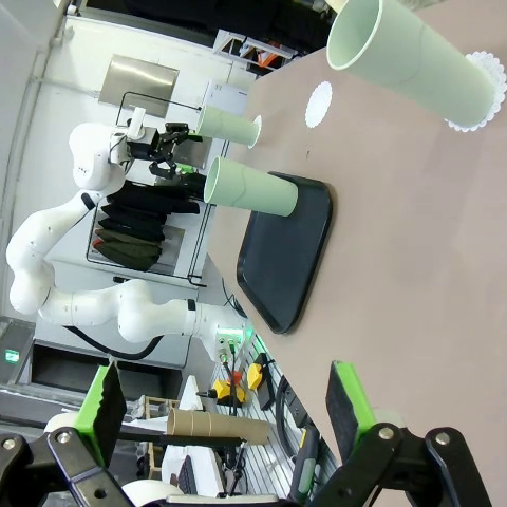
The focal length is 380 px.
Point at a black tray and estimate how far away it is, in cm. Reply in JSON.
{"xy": [280, 254], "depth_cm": 70.4}
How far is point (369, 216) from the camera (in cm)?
47.2
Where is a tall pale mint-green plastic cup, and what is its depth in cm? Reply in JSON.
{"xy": [380, 42], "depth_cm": 24.2}
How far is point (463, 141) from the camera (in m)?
0.322
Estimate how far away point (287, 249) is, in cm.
68.1
